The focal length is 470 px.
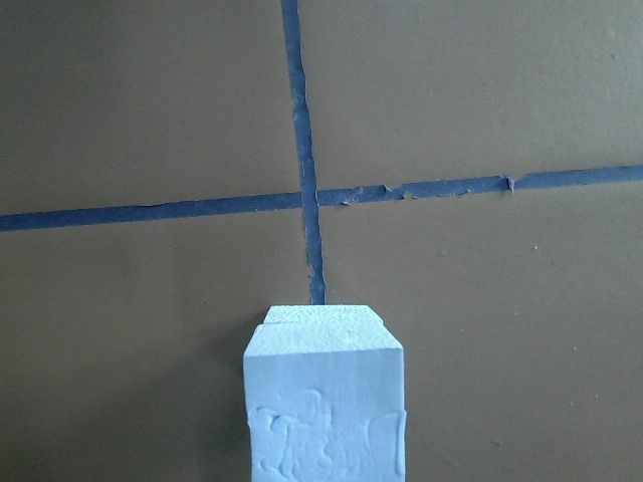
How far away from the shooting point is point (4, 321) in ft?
0.912

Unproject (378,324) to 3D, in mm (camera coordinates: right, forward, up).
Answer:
(28, 229, -40)

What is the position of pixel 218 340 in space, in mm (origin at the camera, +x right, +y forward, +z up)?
(-63, 286, -59)

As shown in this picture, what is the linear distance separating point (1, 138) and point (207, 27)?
5.48 inches

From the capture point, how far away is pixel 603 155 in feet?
0.977

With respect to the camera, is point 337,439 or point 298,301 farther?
point 298,301

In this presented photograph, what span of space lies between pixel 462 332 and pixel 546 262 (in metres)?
0.070

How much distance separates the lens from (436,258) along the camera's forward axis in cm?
29.3

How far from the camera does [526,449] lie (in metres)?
0.298

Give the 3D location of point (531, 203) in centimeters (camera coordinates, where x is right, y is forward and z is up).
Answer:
(13.3, 29.6, 2.6)

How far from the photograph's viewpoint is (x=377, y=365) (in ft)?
0.599

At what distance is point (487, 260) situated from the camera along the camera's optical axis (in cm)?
29.5

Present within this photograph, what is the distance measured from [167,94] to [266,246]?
0.359 feet

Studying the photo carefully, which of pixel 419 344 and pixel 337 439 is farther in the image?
pixel 419 344

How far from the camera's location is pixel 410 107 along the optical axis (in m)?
0.291

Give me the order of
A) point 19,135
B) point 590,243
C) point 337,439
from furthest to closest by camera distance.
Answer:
point 590,243
point 19,135
point 337,439

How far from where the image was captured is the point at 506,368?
0.972 ft

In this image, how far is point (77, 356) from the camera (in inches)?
11.06

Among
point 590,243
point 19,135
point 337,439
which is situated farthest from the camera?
point 590,243

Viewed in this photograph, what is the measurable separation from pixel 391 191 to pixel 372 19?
10.7cm

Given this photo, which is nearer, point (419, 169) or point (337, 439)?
point (337, 439)

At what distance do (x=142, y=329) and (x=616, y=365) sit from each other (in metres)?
0.300

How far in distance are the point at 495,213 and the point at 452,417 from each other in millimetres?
131
